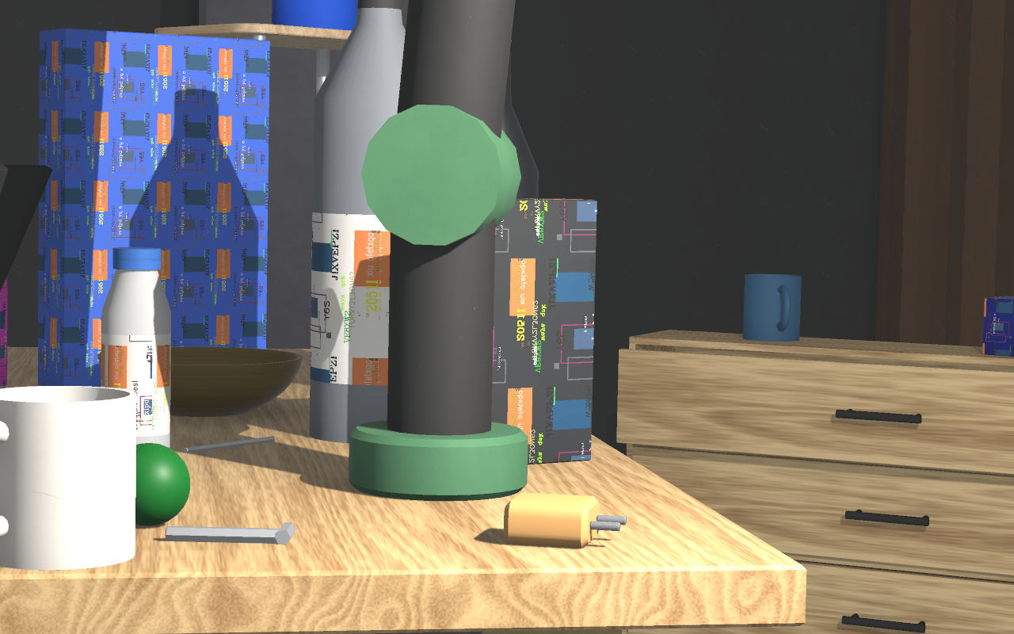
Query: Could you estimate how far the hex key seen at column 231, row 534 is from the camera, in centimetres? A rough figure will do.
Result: 103 centimetres
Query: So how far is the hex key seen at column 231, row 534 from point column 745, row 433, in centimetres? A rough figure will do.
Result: 182 centimetres
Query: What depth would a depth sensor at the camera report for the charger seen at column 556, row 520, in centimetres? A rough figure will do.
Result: 103 centimetres
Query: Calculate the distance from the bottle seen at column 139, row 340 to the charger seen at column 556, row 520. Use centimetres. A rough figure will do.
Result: 38 centimetres
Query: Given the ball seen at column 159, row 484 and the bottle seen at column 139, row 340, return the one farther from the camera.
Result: the bottle
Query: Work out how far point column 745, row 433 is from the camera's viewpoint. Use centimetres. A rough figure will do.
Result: 279 centimetres
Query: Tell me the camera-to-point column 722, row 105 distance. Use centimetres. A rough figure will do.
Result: 502 centimetres
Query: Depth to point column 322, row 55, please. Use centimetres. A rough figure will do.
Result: 198 centimetres
